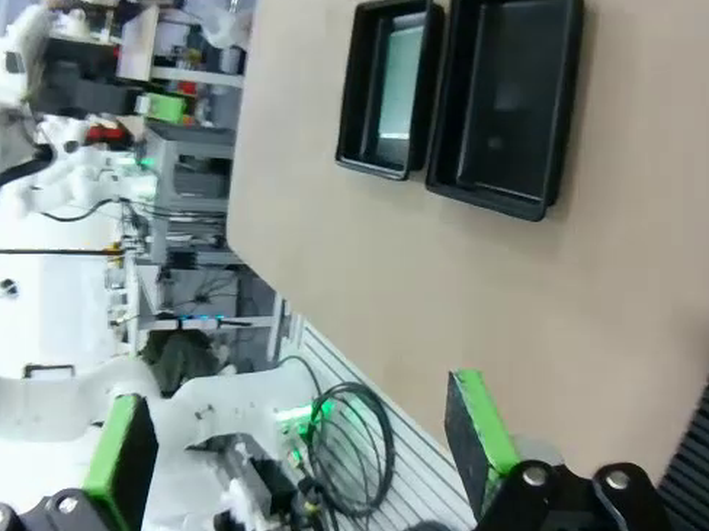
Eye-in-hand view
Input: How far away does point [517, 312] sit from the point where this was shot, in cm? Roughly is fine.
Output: Approx. 41 cm.
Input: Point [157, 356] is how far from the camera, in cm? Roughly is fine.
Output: Approx. 284 cm.
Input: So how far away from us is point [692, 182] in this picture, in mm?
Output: Approx. 280 mm.
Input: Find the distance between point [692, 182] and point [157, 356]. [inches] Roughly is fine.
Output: Approx. 116 in.
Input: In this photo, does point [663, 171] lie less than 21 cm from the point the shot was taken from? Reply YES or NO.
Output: NO.
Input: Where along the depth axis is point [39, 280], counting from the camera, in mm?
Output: Approx. 2471 mm.
